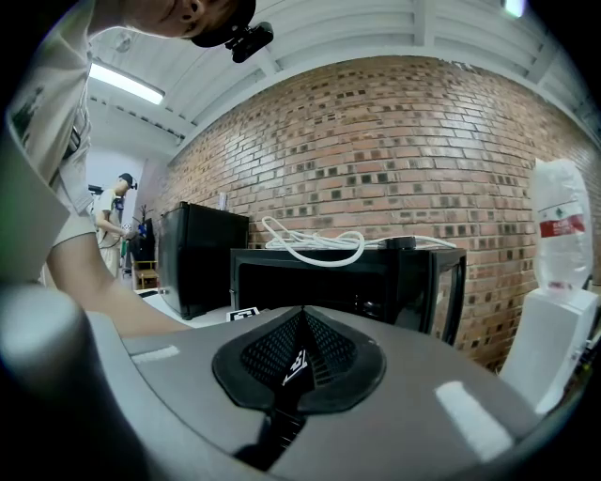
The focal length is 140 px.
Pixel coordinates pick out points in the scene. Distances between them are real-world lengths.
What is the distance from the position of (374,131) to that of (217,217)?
87.3 centimetres

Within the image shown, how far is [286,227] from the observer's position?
2.347 feet

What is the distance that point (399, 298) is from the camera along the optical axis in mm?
145

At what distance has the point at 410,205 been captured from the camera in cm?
49.3

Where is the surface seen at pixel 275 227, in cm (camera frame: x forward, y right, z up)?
(74.6, -14.0, 4.8)

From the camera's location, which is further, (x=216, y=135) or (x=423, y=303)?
(x=216, y=135)

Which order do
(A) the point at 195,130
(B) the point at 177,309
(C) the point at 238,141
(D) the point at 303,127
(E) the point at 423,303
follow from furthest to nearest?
1. (A) the point at 195,130
2. (C) the point at 238,141
3. (D) the point at 303,127
4. (B) the point at 177,309
5. (E) the point at 423,303

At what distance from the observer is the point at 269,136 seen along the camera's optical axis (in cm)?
82.1

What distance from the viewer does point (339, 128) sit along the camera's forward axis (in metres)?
0.632

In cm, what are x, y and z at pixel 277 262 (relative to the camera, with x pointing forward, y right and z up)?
(26.8, -4.7, -5.0)

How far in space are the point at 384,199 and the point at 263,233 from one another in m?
0.627

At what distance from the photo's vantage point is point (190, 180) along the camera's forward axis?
1.259 metres

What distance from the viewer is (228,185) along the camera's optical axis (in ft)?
3.090

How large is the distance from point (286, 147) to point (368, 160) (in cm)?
46.8

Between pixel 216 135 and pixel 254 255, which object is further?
pixel 216 135

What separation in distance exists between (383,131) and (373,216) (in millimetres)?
446

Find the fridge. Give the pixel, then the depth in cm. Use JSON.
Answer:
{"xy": [195, 259], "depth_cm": 50.4}

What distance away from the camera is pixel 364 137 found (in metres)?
0.579
